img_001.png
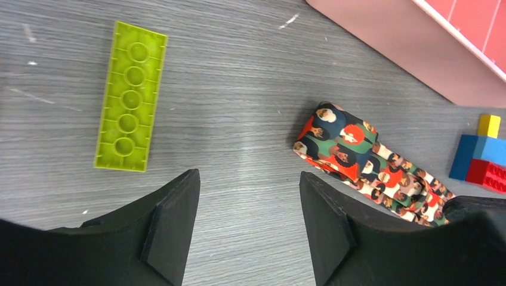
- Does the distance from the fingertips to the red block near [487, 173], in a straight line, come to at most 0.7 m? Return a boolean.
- true
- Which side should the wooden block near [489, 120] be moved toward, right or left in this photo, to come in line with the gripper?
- left
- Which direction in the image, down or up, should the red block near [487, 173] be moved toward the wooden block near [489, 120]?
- up
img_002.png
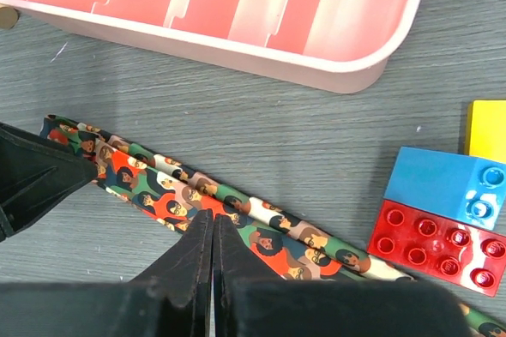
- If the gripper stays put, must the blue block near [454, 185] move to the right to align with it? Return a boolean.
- false
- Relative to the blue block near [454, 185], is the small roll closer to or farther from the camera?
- farther
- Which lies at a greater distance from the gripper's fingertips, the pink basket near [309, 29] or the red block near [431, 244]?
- the pink basket
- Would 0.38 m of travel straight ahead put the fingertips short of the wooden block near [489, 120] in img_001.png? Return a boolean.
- false
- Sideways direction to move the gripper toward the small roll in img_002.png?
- left
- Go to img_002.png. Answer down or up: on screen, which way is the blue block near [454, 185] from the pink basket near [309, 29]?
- down
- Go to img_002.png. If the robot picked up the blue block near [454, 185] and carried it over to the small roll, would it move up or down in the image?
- up
